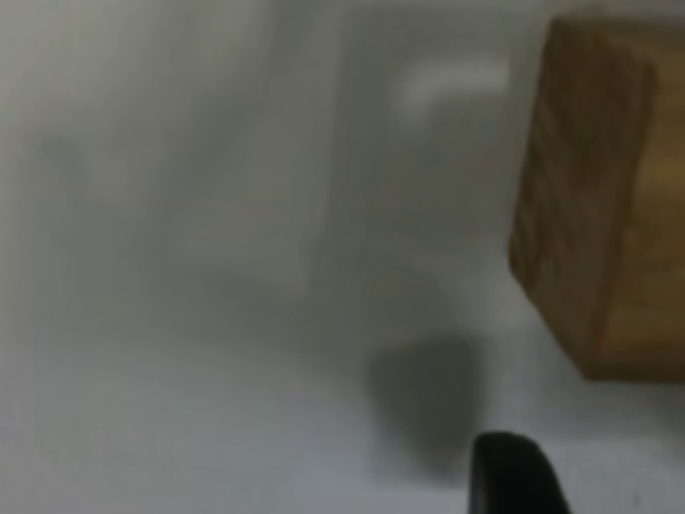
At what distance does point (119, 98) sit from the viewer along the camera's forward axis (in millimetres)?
117

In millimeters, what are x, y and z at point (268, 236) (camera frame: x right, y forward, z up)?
(-10, 124, 3)

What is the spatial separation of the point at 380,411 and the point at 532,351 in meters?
0.022

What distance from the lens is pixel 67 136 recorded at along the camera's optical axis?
0.118 m

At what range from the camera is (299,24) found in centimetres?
11.6

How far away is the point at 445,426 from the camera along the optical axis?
13.7cm

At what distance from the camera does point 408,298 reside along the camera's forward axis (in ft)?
0.425

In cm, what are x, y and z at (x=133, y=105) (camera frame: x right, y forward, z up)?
(-2.5, 11.7, 1.8)

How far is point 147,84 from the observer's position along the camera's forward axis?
0.381 feet

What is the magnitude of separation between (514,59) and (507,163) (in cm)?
1.3

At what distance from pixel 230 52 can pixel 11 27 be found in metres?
0.025

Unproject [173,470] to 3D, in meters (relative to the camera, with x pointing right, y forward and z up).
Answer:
(-0.024, 0.135, -0.030)

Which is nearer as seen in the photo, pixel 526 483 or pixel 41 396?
pixel 526 483

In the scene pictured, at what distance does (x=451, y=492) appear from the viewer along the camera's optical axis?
14.1cm

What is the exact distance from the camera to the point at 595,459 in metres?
0.141

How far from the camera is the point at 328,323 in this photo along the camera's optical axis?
13.0cm

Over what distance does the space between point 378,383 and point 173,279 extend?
1.26 inches

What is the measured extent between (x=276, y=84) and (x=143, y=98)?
0.63 inches

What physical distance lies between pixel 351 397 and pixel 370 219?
0.086 ft

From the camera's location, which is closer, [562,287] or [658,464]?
[562,287]

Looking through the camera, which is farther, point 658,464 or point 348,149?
point 658,464
